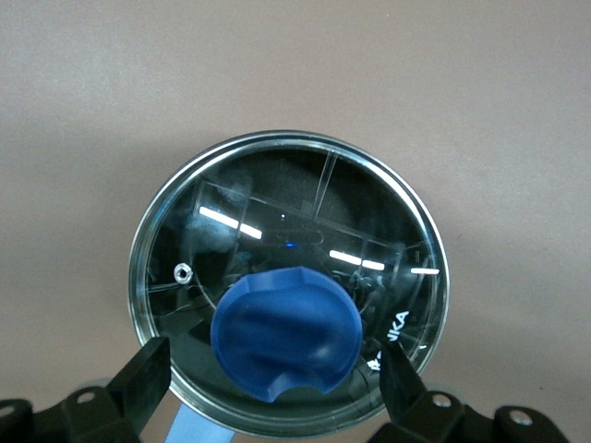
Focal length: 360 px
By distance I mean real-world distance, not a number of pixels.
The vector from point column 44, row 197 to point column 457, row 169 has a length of 312 mm.
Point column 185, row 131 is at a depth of 262 mm.
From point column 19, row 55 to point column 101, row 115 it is 68 mm.
